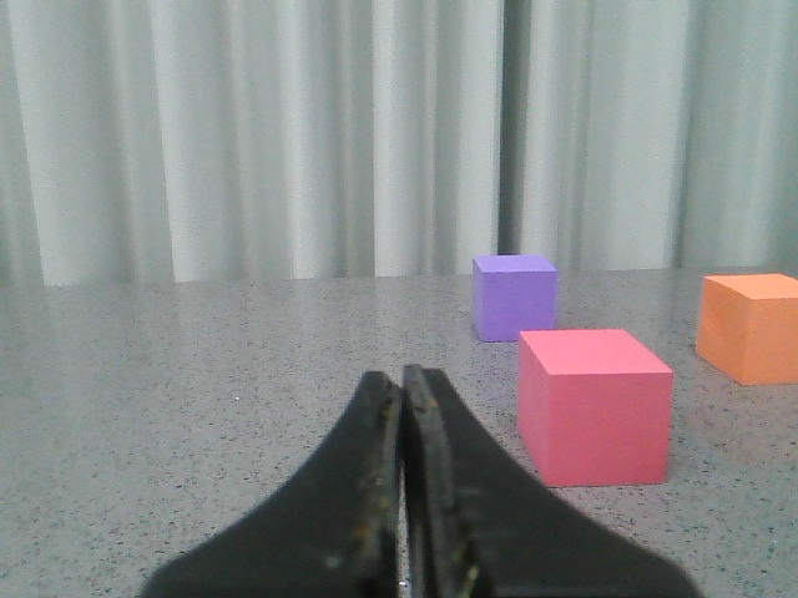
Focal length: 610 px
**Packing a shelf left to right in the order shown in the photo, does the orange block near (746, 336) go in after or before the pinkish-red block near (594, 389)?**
after

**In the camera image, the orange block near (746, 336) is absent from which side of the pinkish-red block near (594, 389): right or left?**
left

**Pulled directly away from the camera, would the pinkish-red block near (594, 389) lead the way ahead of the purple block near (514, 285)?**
no

